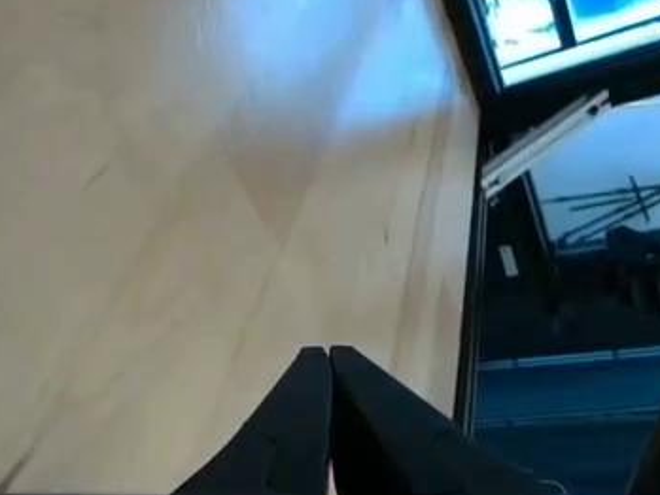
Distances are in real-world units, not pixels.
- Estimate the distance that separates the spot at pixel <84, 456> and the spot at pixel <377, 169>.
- 0.231 metres
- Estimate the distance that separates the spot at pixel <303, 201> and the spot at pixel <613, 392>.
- 2.613 metres
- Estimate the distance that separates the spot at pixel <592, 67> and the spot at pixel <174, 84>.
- 0.535 metres
